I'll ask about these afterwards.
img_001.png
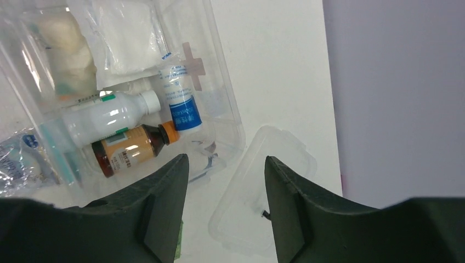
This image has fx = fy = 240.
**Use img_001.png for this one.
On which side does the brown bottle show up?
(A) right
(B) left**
B

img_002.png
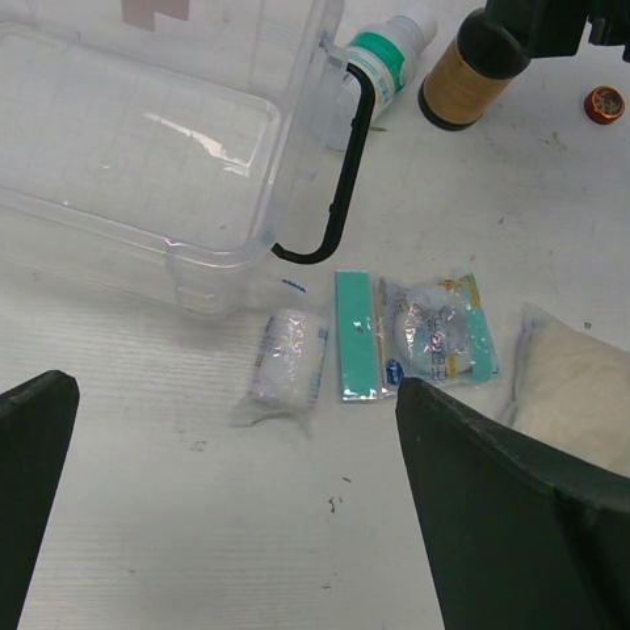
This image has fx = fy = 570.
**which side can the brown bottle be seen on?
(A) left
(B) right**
B

